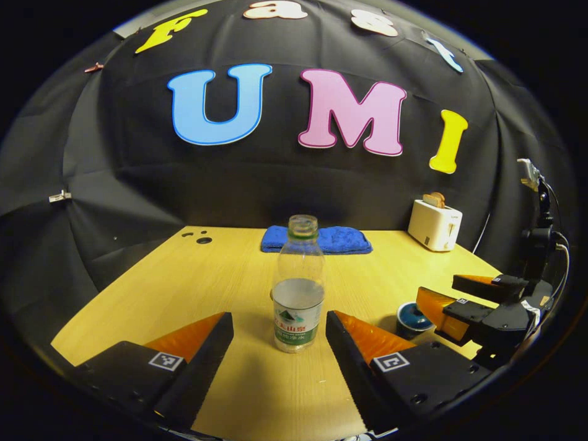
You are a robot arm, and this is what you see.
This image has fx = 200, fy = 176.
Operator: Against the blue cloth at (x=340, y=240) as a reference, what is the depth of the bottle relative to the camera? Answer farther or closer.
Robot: closer
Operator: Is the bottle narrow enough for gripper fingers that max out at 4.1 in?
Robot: yes
